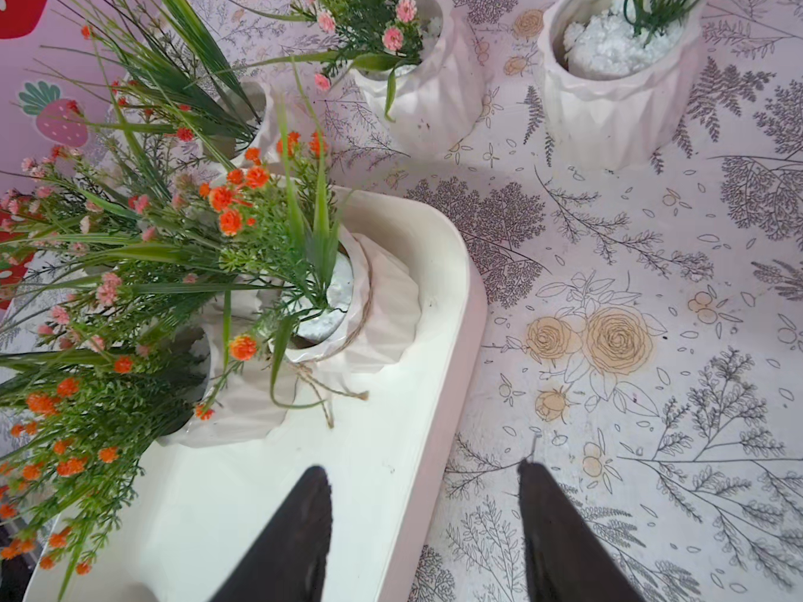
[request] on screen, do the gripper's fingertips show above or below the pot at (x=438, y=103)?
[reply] below
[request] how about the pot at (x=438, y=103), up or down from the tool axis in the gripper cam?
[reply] up
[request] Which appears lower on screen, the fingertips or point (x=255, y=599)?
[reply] point (x=255, y=599)
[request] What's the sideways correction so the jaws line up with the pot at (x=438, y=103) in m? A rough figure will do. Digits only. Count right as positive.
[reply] 0.01
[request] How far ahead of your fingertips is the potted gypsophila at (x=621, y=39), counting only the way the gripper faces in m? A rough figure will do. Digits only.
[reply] 0.21
